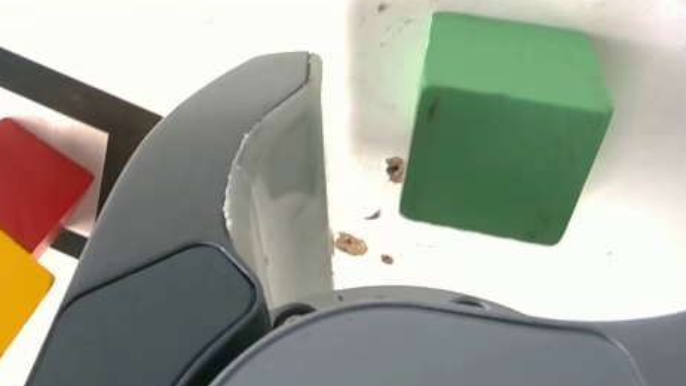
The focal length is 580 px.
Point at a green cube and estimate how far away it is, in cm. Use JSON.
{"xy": [507, 126], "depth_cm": 12.6}
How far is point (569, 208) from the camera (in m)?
0.133
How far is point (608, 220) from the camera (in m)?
0.180
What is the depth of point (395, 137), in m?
0.181
